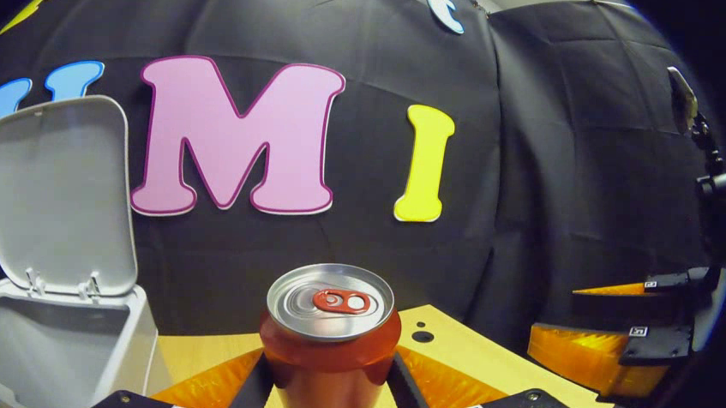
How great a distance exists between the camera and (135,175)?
0.332m

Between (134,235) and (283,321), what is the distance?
17.42 inches

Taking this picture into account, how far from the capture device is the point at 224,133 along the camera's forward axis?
393 millimetres

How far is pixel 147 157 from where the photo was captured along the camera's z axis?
338mm

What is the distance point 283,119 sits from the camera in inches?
17.17

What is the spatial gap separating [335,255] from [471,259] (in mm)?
438

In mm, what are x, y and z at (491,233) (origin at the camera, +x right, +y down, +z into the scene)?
(398, 93, 774)

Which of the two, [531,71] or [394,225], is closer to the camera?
[394,225]

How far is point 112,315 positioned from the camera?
0.151m

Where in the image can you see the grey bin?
(37,358)

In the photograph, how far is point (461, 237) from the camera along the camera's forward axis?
28.22 inches

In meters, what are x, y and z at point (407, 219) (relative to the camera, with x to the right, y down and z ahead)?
(0.101, 0.039, 0.608)

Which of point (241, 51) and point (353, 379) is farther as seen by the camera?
point (241, 51)

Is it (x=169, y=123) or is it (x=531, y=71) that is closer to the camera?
(x=169, y=123)

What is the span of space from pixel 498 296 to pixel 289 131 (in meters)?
0.829

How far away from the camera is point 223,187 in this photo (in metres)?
0.408

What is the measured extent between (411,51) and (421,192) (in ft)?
1.270

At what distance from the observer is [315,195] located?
19.27 inches

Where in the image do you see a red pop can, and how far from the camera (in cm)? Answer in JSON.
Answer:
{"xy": [328, 367], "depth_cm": 8.0}
